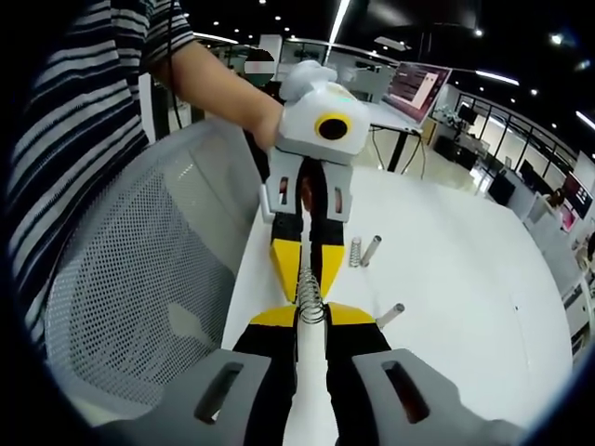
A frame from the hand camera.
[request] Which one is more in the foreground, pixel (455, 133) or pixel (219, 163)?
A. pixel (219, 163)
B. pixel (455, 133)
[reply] A. pixel (219, 163)
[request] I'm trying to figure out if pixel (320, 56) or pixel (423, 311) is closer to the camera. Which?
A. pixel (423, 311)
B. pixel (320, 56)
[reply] A. pixel (423, 311)
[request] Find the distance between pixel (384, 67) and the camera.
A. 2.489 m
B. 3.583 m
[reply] B. 3.583 m
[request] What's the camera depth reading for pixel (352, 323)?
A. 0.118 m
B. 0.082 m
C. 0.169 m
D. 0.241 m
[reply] B. 0.082 m
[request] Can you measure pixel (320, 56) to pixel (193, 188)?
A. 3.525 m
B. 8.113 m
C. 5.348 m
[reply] C. 5.348 m
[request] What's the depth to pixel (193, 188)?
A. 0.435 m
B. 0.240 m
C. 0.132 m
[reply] B. 0.240 m
